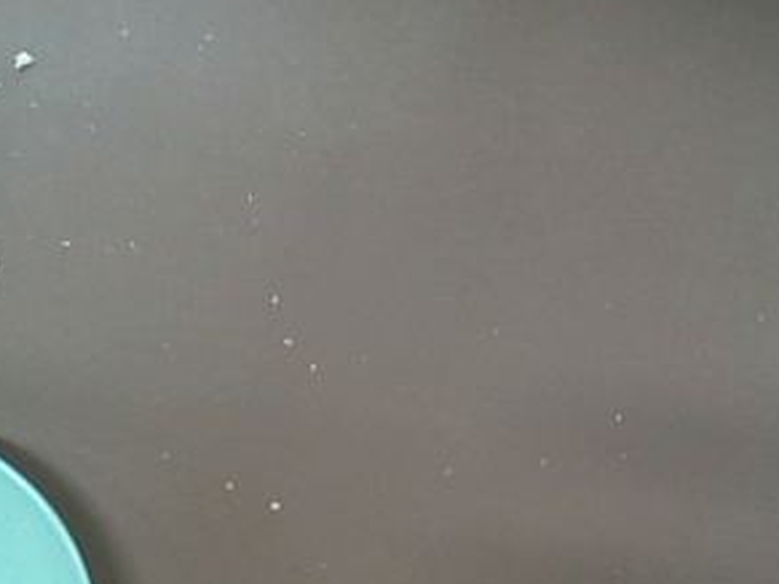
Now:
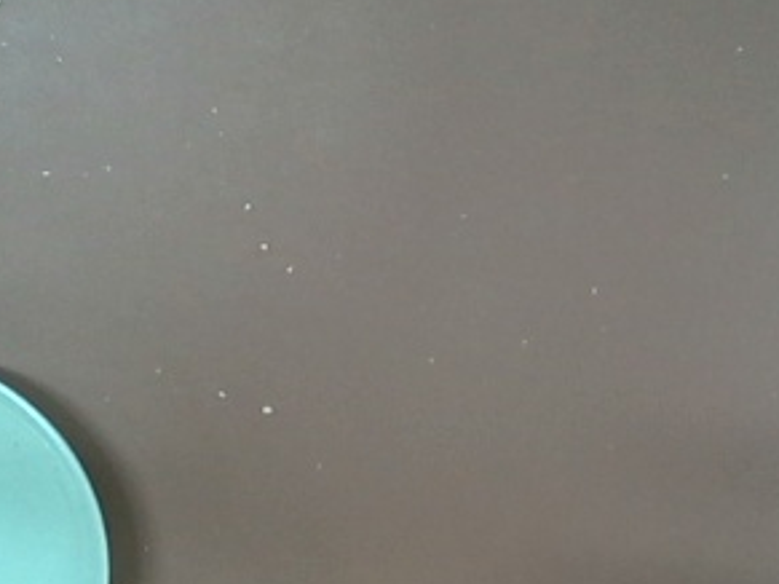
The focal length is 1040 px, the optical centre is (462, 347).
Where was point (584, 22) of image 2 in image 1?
[637, 149]
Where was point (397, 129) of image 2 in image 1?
[437, 236]
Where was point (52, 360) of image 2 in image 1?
[54, 434]
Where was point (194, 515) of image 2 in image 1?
out of view
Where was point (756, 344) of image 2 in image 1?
[773, 482]
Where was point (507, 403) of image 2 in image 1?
[520, 519]
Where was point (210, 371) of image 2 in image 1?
[220, 460]
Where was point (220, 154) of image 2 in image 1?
[252, 242]
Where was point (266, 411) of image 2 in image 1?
[274, 506]
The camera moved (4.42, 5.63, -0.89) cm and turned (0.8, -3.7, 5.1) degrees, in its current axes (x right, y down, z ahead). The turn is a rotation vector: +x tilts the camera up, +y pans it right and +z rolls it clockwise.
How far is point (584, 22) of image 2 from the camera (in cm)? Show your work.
Match in image 1: (637, 149)
Lens distortion: small
Without the rotation = (637, 149) rotated by (-0.8, 3.7, -5.1) degrees = (688, 144)
Shift in y = 144 - 22 = 122 px
Pixels from centre = 144 - 347 = -203 px
Depth = (focal length × move down - pixels from centre × move ahead) / shift = (1040 × 5.63 - (-203) × (-0.89)) / 122 = (5855.2 - 180.67) / 122 = 5674.53 / 122 = 46.5 cm
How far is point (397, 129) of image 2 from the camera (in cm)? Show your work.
Match in image 1: (437, 236)
Lens distortion: small
Without the rotation = (437, 236) rotated by (-0.8, 3.7, -5.1) degrees = (495, 250)
Shift in y = 250 - 129 = 121 px
Pixels from centre = 250 - 347 = -97 px
Depth = (focal length × move down - pixels from centre × move ahead) / shift = (1040 × 5.63 - (-97) × (-0.89)) / 121 = (5855.2 - 86.33) / 121 = 5768.87 / 121 = 47.7 cm
